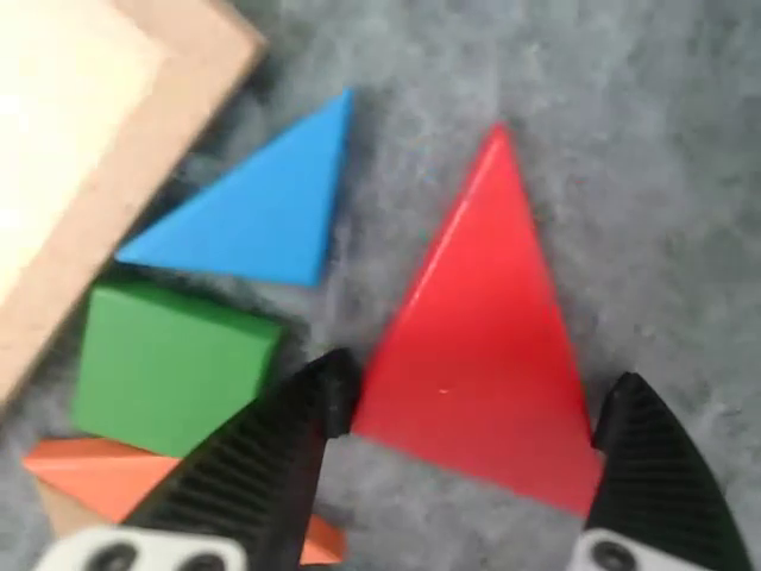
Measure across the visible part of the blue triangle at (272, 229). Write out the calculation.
Physical size ≈ 2.4 cm
Edge pixels: (230, 170), (312, 285)
Size in the image = √((312 - 230)² + (285 - 170)²) = 141 px
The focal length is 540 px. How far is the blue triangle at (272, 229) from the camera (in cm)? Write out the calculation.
Depth = focal length · physical size / size in the image = 540 · 2.4 / 141 = 9.2 cm
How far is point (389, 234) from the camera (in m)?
0.104
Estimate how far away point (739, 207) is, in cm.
10.2
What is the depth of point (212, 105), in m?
0.085
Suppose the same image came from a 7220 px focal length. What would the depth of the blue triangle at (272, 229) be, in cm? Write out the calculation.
Depth = focal length · physical size / size in the image = 7220 · 2.4 / 141 = 122.9 cm
